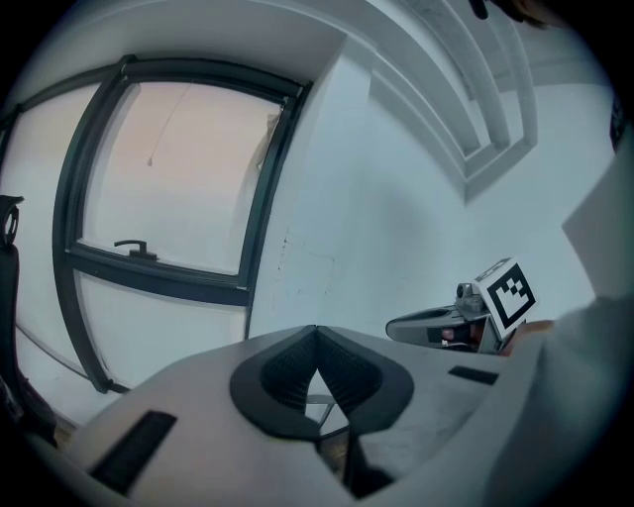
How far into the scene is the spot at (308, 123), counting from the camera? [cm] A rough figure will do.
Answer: 28
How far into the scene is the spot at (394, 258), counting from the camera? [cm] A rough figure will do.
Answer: 43
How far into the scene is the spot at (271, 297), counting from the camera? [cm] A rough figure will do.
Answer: 25
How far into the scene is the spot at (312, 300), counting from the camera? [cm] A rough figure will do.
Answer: 28
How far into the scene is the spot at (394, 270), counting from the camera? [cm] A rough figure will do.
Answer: 44
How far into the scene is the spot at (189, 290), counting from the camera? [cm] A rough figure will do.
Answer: 42
